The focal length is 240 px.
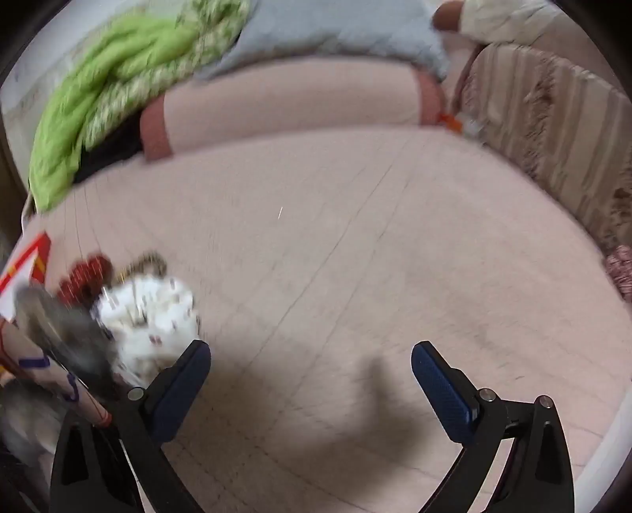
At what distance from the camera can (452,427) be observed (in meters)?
0.061

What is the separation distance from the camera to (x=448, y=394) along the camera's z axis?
68 mm

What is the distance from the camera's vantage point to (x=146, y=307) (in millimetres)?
145

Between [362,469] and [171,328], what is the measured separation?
0.147 m

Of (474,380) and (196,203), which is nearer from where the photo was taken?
(474,380)

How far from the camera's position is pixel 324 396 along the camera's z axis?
0.133 meters

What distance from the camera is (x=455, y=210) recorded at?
0.240 m

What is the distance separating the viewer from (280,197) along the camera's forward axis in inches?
10.72

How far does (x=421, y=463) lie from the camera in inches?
3.76

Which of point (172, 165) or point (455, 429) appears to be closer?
point (455, 429)

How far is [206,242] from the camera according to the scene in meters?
0.232

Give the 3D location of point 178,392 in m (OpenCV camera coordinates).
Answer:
(-0.049, 0.044, 0.071)

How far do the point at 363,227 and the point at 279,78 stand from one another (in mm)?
447

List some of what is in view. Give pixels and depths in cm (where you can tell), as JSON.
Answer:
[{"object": "striped cushion", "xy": [553, 130]}, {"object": "white scrunchie", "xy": [150, 320], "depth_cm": 14.2}]

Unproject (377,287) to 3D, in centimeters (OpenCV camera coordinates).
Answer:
(5.1, 1.2, 18.3)

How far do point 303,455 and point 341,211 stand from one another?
0.221 meters

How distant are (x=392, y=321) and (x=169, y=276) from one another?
0.659ft

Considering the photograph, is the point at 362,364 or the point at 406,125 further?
the point at 406,125
